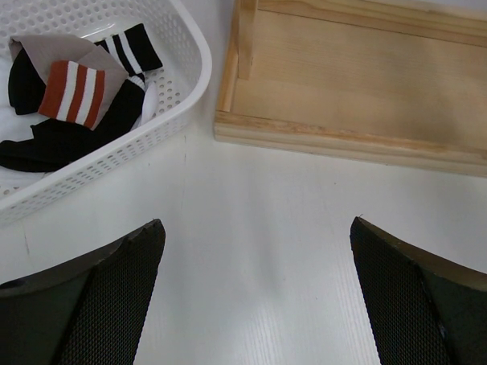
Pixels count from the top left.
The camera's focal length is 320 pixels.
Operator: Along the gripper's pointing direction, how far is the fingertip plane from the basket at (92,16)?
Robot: 36.5 cm
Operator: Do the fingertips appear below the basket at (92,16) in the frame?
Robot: Yes
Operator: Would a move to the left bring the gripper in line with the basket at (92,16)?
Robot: Yes
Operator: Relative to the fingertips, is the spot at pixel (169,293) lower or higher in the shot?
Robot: Lower
